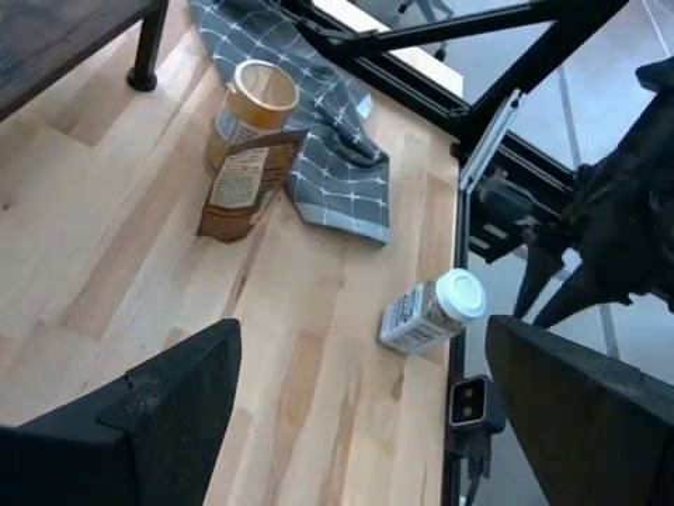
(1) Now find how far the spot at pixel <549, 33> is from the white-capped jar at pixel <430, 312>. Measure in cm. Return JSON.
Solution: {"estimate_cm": 43}
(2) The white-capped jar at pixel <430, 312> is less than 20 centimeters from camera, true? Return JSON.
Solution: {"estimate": false}
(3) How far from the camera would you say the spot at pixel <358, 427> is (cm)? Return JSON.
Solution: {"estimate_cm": 40}
